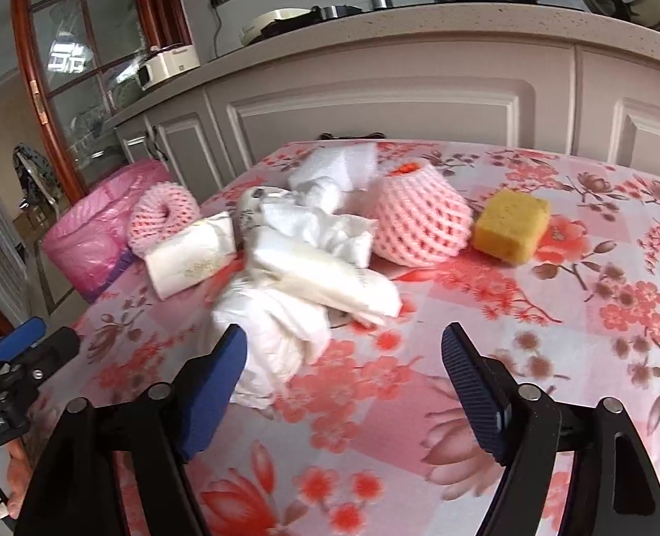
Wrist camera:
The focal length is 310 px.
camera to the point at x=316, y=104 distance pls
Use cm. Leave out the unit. 51.2
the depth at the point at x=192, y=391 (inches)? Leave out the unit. 3.1
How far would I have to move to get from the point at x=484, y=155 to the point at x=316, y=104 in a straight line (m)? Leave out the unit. 0.315
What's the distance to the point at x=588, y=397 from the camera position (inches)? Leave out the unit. 4.7
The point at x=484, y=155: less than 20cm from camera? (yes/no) No
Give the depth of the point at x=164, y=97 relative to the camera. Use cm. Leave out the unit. 67.8
